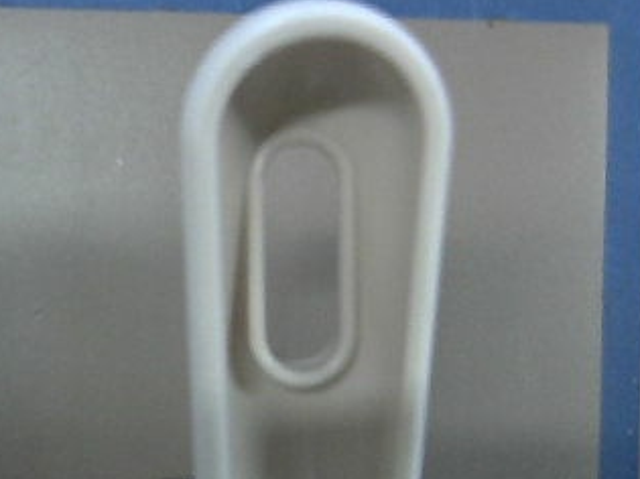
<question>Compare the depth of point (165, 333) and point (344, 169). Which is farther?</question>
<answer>point (165, 333)</answer>
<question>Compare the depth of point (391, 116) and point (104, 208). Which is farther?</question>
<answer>point (104, 208)</answer>
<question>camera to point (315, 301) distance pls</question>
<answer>8.5 inches</answer>
